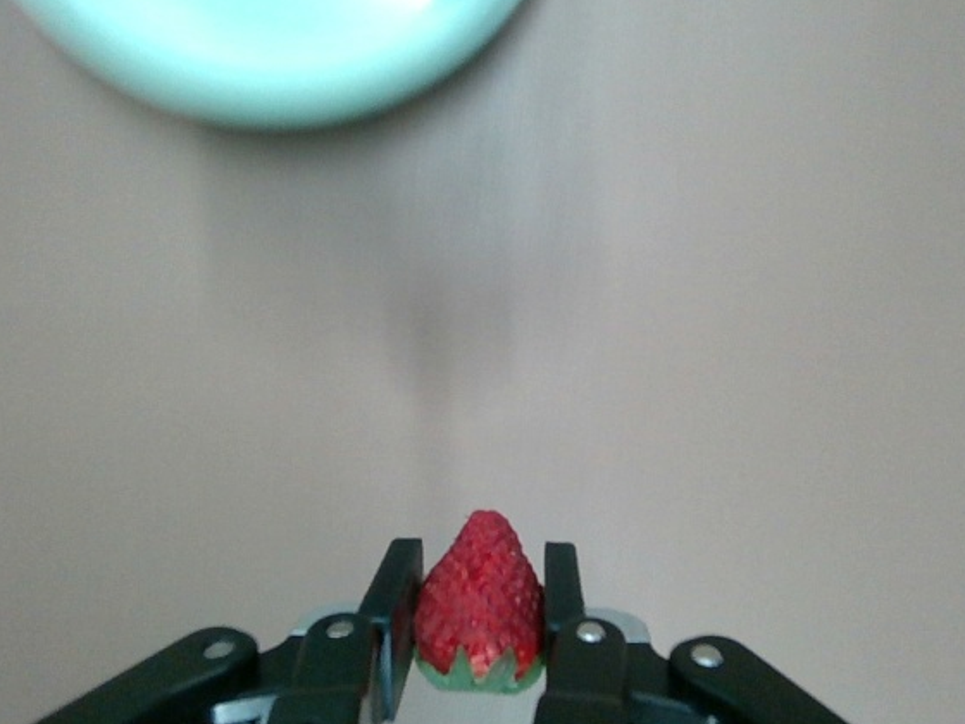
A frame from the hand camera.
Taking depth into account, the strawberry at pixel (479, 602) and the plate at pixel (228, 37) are 20.6 centimeters apart.
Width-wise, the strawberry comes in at 2.6 centimeters.
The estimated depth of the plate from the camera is 22.7 centimeters.
